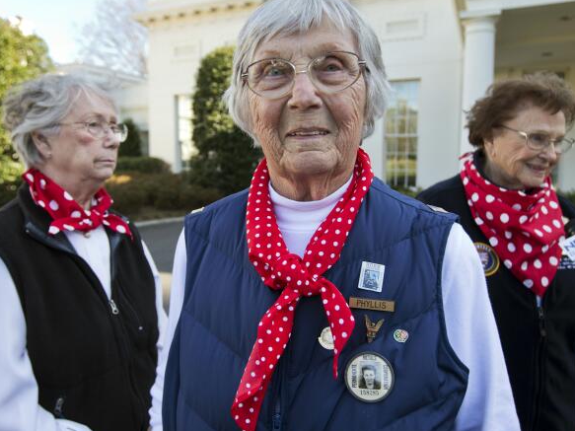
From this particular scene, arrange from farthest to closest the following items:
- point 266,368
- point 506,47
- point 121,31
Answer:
point 121,31, point 506,47, point 266,368

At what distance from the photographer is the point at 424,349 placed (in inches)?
44.4

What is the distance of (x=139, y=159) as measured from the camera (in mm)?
19080

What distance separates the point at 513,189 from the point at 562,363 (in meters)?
0.78

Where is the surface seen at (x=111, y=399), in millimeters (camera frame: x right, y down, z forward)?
(-631, 669, 1806)

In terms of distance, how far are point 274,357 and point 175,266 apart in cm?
56

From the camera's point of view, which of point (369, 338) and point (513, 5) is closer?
point (369, 338)

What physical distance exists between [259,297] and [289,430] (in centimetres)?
33

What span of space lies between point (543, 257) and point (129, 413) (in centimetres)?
175

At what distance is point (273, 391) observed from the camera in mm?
1152

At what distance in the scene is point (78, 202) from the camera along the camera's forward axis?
2.20 metres

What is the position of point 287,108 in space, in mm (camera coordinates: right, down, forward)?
(3, -286, 1341)

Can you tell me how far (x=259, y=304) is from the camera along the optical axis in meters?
1.25

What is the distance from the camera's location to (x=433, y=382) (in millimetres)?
1112

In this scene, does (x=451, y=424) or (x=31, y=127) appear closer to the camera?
(x=451, y=424)

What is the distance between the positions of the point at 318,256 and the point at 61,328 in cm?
105

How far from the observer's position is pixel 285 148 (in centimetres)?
136

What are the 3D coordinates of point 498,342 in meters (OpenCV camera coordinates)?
(0.56, 0.33, 1.23)

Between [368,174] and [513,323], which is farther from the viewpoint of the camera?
[513,323]

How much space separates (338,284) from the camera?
47.5 inches

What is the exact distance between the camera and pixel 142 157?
64.5 feet

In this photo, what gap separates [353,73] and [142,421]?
4.88 feet

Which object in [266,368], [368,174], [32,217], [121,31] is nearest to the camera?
[266,368]
